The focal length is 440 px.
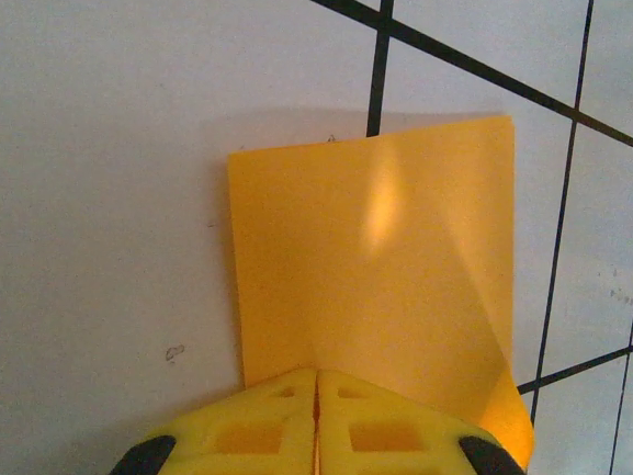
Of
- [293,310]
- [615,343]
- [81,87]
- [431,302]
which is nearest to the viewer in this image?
[81,87]

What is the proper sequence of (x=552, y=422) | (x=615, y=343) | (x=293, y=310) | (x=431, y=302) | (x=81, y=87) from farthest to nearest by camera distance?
1. (x=615, y=343)
2. (x=552, y=422)
3. (x=431, y=302)
4. (x=293, y=310)
5. (x=81, y=87)

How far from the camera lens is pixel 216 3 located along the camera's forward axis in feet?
0.234

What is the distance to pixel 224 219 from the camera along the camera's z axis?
0.254 feet

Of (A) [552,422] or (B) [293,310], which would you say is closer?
(B) [293,310]

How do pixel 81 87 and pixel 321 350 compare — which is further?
pixel 321 350

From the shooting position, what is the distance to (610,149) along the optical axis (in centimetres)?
17.9

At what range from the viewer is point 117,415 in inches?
2.76

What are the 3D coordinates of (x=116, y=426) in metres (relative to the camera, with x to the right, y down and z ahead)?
(-0.033, 0.031, 0.070)

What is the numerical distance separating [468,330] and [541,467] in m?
0.093

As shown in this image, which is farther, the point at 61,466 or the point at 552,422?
the point at 552,422

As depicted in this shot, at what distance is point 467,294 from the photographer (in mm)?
126

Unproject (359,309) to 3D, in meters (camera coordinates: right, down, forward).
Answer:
(0.010, 0.017, 0.100)

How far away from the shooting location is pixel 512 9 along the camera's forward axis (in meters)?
0.124

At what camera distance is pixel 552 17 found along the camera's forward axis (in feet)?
0.453

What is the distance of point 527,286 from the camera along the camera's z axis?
0.150 meters

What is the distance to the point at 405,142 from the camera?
0.103m

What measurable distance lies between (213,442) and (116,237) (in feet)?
0.113

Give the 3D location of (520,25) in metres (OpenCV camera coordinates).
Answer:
(0.060, -0.063, 0.128)

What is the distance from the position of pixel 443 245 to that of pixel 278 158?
0.185ft
